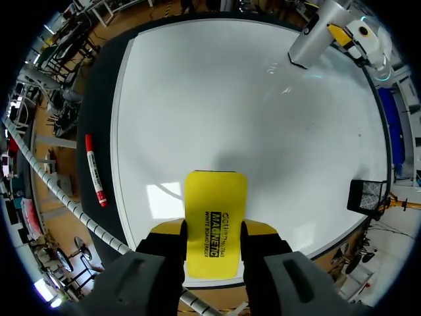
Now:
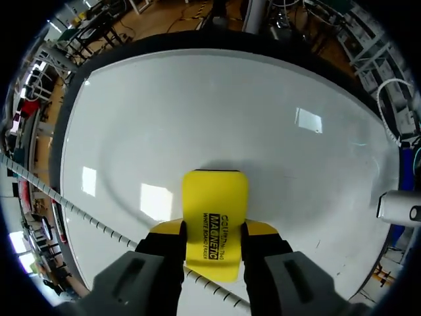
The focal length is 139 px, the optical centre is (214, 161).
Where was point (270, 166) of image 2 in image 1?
[287, 57]
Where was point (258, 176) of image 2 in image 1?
[284, 59]
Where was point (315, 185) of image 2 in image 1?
[310, 66]
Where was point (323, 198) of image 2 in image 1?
[317, 73]
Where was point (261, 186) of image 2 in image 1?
[288, 63]
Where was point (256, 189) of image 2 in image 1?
[287, 64]
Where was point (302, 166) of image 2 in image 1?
[300, 58]
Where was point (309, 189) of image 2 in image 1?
[308, 67]
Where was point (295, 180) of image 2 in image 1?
[300, 63]
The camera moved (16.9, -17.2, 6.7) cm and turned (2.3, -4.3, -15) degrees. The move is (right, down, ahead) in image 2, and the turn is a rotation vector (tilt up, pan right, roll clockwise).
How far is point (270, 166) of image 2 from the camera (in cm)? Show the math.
In image 1: (287, 57)
Lens distortion: too large to triangulate
Depth ~ 13.1 cm
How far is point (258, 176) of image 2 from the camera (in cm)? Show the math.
In image 1: (284, 59)
Lens distortion: too large to triangulate
Depth ~ 13.0 cm
